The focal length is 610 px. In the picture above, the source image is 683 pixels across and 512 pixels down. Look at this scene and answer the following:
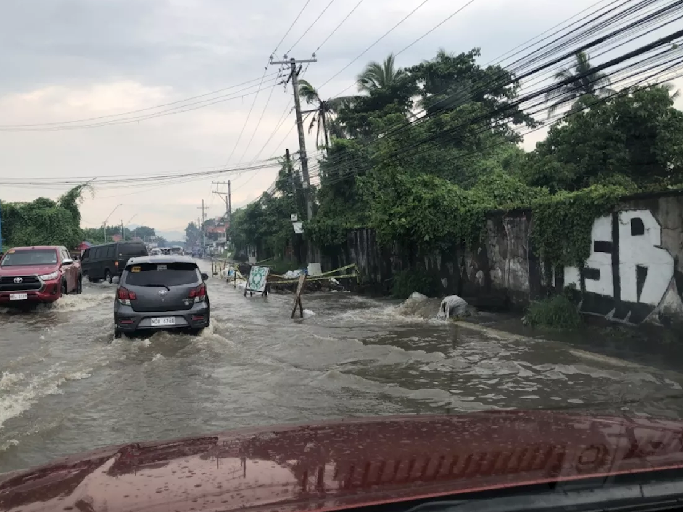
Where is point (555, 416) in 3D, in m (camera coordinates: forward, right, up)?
(3.26, 1.13, -0.85)

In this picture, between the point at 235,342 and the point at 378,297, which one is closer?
the point at 235,342

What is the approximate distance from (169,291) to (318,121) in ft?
84.0

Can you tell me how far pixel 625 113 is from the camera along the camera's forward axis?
19293 mm

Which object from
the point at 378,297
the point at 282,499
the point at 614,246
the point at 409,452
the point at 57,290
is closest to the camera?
the point at 282,499

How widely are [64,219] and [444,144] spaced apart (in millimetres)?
30951

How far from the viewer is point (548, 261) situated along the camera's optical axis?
12.5m

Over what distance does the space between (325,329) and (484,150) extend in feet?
59.2

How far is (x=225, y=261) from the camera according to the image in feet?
141

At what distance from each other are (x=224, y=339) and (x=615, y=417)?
28.9ft

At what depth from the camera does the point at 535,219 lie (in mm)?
12737

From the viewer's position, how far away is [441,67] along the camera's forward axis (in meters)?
33.3

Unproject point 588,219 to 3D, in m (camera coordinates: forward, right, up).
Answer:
(11.24, 4.48, 0.66)

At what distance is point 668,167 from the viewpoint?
62.8 ft

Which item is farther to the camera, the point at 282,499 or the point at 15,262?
the point at 15,262

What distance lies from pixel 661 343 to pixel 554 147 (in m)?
12.6

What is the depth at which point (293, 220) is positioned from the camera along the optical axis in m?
29.0

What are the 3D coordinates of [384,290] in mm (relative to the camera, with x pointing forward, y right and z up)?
(20997, 1471, -1171)

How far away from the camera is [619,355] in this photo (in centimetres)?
907

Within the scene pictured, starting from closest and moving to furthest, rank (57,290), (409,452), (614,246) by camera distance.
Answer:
1. (409,452)
2. (614,246)
3. (57,290)

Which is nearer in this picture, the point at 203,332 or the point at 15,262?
the point at 203,332

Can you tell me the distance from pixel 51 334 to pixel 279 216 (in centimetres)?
2760

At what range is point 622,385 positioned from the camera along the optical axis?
24.4 ft
